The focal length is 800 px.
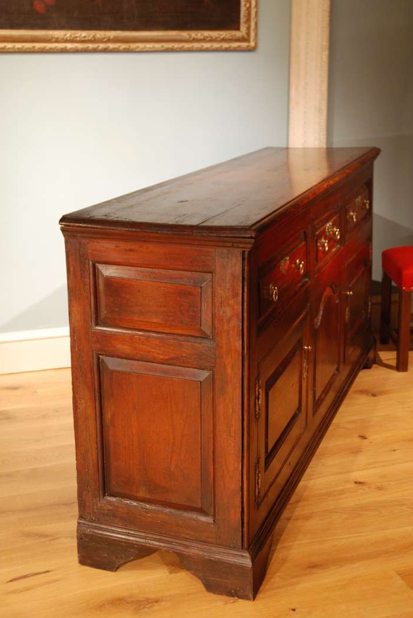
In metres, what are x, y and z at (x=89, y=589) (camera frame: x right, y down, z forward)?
(-0.35, 0.85, 2.45)

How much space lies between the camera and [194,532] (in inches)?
95.2

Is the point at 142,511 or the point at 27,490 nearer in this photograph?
the point at 142,511

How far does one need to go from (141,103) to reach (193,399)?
2.14 metres

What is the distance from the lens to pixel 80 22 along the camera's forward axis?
3798 mm

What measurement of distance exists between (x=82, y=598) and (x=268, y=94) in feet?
9.08

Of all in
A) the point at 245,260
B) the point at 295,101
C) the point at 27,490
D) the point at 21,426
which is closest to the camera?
the point at 245,260

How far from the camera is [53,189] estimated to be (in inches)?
158

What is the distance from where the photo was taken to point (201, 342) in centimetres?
226

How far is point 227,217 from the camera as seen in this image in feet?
7.48

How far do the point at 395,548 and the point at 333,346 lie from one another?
975mm

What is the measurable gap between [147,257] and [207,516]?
2.60 feet

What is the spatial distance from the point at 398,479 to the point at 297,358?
679 millimetres

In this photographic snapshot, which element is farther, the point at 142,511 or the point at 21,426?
the point at 21,426

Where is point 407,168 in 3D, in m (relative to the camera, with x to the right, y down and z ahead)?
(1.16, -0.81, 4.64)

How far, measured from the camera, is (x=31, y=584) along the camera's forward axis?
2.48 meters

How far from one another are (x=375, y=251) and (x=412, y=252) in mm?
505

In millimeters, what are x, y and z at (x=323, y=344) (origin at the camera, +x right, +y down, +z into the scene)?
(465, 139, 3195)

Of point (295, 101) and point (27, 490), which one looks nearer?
point (27, 490)

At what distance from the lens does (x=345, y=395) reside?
366 centimetres

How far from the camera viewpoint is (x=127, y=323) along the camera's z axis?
7.66 ft

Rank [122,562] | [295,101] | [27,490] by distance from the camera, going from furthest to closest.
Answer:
[295,101] > [27,490] > [122,562]

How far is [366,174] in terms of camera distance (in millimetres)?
3810
